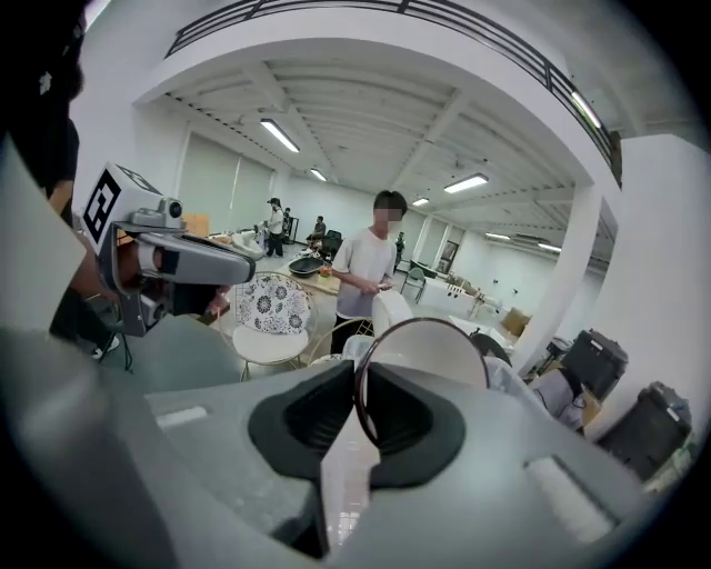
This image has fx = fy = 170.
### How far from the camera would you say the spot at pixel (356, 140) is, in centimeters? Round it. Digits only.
249

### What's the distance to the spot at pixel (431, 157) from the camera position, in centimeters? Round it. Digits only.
231

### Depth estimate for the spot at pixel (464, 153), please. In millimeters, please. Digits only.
1832

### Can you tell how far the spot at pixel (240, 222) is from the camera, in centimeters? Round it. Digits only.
422

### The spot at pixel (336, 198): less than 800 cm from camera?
Yes

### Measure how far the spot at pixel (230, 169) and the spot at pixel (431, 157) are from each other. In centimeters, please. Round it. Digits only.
455

